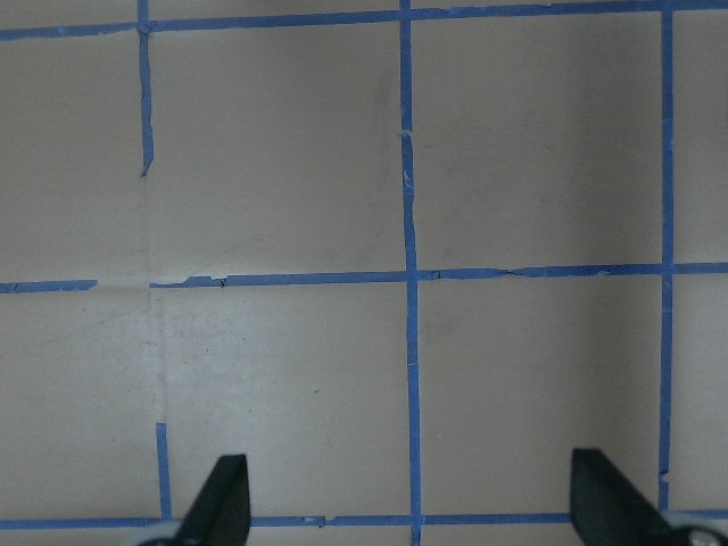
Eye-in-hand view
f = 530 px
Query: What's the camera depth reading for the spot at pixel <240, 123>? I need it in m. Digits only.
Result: 0.494
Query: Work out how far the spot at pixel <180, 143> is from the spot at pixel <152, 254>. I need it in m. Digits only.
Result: 0.108
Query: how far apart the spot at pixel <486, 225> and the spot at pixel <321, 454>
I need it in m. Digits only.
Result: 0.271
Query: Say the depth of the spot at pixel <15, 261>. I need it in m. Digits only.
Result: 0.510
